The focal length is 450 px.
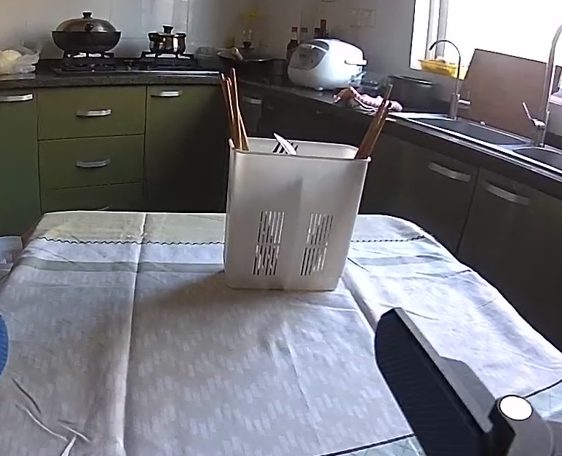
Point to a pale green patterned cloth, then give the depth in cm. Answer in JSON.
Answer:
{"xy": [231, 369], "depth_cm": 37.3}

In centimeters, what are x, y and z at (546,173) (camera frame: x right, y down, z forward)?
(62.5, -10.8, 90.6)

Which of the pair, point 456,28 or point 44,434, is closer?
point 44,434

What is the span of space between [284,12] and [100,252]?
2144 mm

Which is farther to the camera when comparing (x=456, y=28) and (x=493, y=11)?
(x=456, y=28)

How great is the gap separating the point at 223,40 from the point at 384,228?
2087 millimetres

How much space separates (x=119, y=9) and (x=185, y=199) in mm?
1066

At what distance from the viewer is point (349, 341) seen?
431 mm

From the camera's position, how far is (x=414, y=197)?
124.0 centimetres

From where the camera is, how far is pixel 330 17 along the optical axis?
2.089 meters

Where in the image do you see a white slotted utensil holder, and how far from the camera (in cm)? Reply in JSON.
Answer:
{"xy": [294, 216], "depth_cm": 46.4}

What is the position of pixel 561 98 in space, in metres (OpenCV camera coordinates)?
(1.000, -0.407, 1.289)

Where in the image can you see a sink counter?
[558, 165]

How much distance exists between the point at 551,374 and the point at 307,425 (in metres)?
0.282

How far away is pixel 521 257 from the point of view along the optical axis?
0.973 metres

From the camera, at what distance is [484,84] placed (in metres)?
1.489

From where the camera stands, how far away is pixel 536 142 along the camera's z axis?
4.143ft

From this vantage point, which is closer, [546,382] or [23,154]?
[546,382]

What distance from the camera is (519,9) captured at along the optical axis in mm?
1429

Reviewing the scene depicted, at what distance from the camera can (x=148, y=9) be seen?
2101mm
